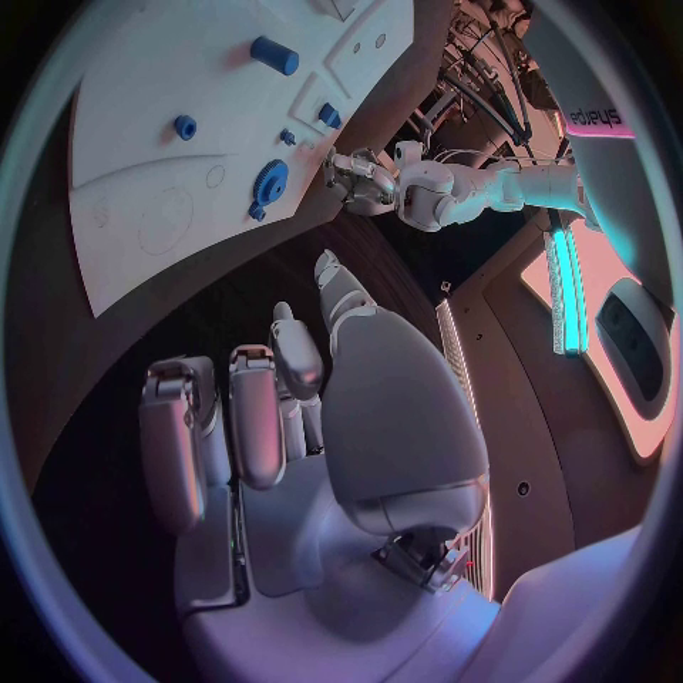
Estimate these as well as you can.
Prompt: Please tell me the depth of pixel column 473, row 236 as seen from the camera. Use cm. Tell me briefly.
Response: Its depth is about 226 centimeters.

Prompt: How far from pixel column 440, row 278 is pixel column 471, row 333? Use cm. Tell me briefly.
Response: That's roughly 91 centimeters.

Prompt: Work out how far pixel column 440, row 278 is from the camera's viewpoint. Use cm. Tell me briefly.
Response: Somewhere near 259 centimeters.

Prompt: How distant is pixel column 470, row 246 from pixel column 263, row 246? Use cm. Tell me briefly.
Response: roughly 305 centimeters

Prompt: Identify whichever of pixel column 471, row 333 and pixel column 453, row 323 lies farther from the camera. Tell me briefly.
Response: It would be pixel column 453, row 323.

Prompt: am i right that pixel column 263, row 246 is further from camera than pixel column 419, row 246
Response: no

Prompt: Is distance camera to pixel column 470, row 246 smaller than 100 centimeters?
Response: no

